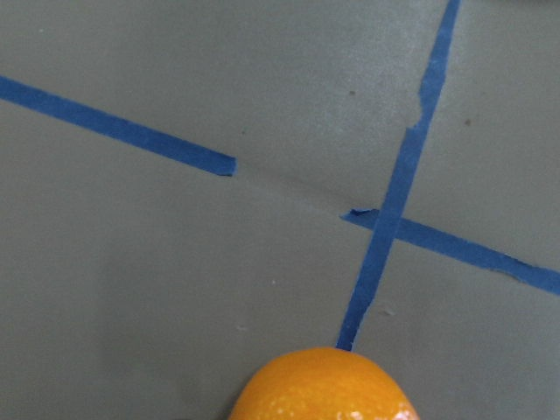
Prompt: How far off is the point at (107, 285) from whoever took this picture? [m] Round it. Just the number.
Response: 0.17

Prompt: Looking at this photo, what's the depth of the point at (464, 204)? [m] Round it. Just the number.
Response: 0.18

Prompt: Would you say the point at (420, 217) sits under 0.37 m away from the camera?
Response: yes

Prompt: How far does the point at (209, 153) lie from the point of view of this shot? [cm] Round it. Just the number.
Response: 18

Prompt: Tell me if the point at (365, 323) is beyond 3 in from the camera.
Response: yes

